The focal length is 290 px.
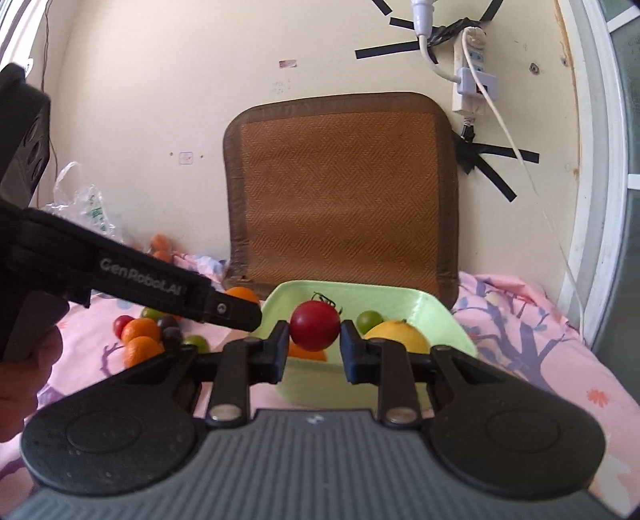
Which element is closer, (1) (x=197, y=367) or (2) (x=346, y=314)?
(1) (x=197, y=367)

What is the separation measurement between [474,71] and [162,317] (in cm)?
48.9

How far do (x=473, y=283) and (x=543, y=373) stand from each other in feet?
0.718

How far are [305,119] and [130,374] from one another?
46.1cm

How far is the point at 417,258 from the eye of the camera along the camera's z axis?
1.487ft

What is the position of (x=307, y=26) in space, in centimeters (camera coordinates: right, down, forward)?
(-1.0, -41.5, 42.1)

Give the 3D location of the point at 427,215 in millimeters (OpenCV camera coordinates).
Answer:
(177, -63, 435)

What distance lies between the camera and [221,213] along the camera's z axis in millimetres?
537

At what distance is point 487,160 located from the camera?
416 millimetres

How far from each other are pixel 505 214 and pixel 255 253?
0.443 meters

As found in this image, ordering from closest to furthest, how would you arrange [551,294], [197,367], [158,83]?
[197,367], [551,294], [158,83]

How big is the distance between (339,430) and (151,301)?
0.081m

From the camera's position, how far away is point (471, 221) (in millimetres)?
445

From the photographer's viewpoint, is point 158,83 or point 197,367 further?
point 158,83

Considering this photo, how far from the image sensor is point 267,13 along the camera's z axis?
426mm

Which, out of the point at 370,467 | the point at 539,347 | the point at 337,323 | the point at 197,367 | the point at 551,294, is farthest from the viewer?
the point at 551,294

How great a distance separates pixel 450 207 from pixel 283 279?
29.4 cm

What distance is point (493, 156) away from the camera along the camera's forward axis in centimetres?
41.2

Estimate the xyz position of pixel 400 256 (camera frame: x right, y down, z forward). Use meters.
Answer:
(0.140, -0.001, 0.460)

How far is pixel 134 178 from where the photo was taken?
561mm

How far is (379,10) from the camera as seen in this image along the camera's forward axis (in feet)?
1.274

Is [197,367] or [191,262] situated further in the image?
[191,262]

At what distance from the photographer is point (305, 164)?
1.540 feet
